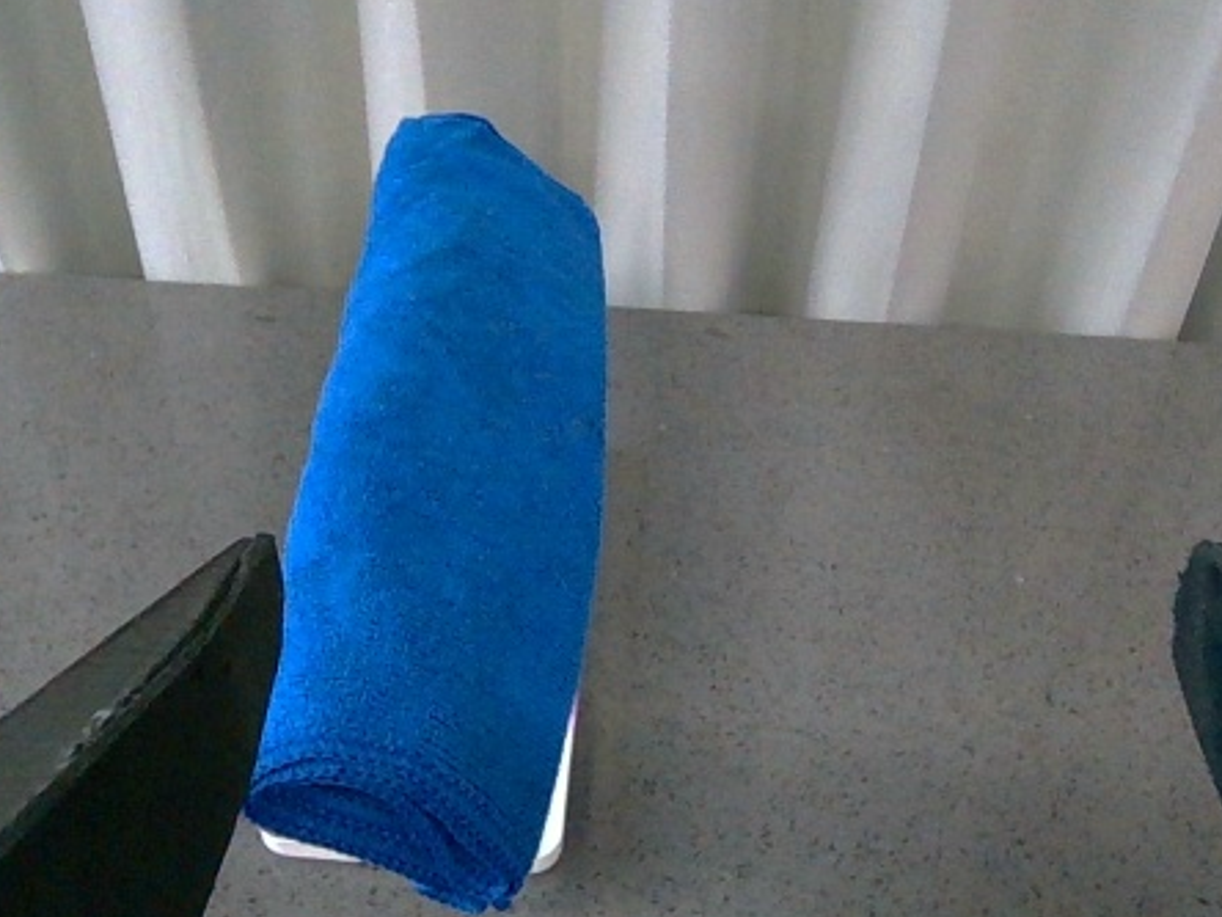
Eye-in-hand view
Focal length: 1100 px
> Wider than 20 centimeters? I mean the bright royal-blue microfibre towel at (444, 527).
no
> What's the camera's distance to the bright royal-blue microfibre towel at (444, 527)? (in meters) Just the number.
0.304
